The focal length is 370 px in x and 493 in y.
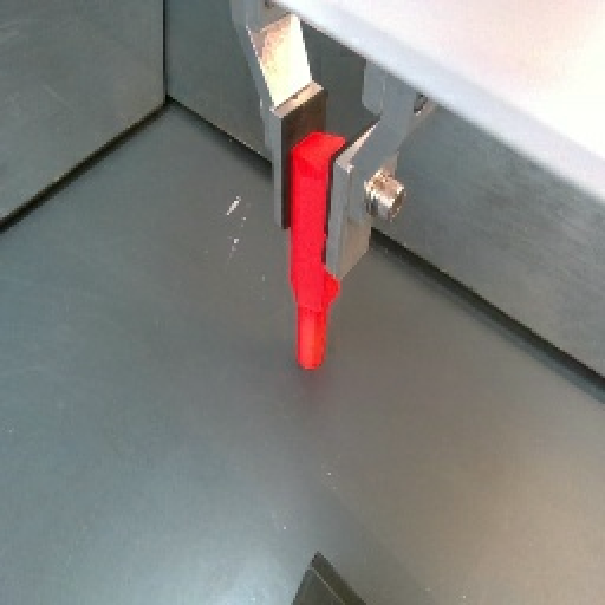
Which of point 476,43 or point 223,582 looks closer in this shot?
point 476,43

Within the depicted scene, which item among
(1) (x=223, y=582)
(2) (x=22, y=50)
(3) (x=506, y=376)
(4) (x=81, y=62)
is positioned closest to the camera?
(1) (x=223, y=582)

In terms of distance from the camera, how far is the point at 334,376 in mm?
202

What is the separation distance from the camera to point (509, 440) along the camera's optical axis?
0.183 meters

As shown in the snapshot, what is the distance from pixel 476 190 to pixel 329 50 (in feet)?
0.402

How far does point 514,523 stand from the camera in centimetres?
16.5

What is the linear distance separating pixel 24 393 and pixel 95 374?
0.038 metres

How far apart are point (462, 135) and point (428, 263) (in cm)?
5.9

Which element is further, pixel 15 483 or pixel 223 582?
pixel 15 483

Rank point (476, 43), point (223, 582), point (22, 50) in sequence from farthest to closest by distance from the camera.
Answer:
point (22, 50), point (223, 582), point (476, 43)

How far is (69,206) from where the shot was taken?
0.893 ft

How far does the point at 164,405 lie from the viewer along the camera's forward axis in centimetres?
19.6

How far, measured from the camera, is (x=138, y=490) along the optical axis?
0.175 m

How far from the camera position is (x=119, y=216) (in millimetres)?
267

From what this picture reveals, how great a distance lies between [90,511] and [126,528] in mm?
19

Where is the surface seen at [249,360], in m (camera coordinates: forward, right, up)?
(0.208, -0.026, -0.023)

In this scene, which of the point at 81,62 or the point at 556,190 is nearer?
the point at 556,190

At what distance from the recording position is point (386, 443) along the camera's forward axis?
0.184 m

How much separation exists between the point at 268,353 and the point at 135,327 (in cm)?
8.1

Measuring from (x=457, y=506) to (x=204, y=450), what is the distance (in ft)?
0.398

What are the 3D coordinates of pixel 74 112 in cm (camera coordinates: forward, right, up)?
(28.6, -17.2, 11.3)

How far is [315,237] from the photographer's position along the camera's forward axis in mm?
153

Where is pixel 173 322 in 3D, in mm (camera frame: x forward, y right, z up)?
(221, -73, -8)
